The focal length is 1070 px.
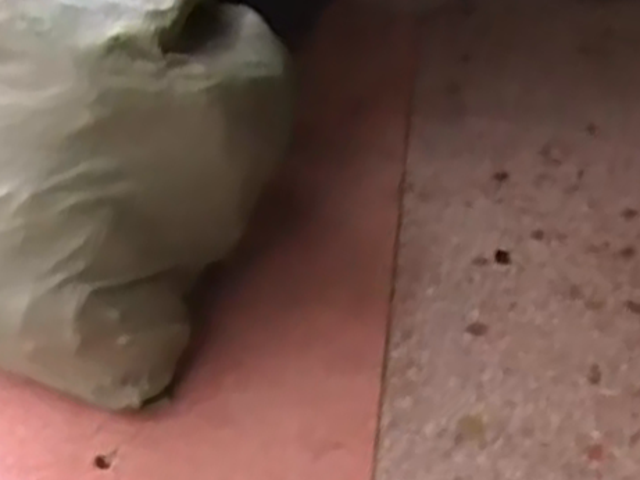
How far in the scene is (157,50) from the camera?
43.91 inches

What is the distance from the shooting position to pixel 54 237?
107.7cm

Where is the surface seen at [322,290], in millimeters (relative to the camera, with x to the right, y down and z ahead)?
(4, 68, 1415)

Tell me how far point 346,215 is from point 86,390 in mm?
526

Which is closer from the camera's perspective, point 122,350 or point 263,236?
point 122,350

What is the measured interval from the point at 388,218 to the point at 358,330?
0.262 meters

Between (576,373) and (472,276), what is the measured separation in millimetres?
195

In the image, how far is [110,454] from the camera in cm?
113.2

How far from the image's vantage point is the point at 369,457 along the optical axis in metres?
1.181

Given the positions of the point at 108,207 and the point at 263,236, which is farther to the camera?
the point at 263,236

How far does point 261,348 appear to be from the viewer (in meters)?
1.292

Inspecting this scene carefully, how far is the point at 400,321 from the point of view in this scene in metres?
1.417

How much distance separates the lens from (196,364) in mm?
1229

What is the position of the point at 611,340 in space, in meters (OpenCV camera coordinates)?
(0.370, 0.128, 1.355)

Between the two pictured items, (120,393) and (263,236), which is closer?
(120,393)

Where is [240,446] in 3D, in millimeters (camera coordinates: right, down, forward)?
(-86, 226, 1157)

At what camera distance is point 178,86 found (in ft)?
3.722

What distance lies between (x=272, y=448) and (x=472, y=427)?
0.763ft

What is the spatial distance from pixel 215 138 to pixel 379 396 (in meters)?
0.367

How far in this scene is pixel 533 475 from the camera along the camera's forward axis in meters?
1.152

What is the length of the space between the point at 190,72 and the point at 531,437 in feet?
1.859
